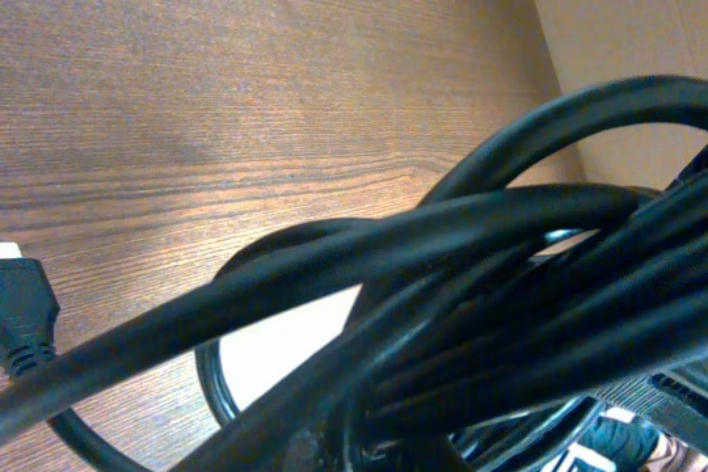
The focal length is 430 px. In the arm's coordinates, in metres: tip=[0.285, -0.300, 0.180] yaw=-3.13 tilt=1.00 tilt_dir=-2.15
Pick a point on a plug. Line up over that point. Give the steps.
Plug: pixel (5, 303)
Spot straight below the gripper: (367, 387)
Gap right in the image: about -0.066 m
Gap up in the image: about 0.022 m
Image right, in the arm's axes = (cos(yaw), sin(yaw)) = (cos(-3.13), sin(-3.13)) = (-1.000, -0.012)
Image up, in the arm's axes = (-sin(yaw), cos(yaw)) = (0.012, -1.000)
Move = gap right * image right + gap up * image up = -0.066 * (-1.000, -0.012) + 0.022 * (0.012, -1.000) = (0.066, -0.021) m
Target = tip + move = (0.285, -0.300) + (0.066, -0.021) = (0.351, -0.321) m
Distance to move = sqrt(0.066^2 + (-0.021)^2) = 0.069 m
Already lined up (within 0.02 m)? 0.069 >= 0.02, so no
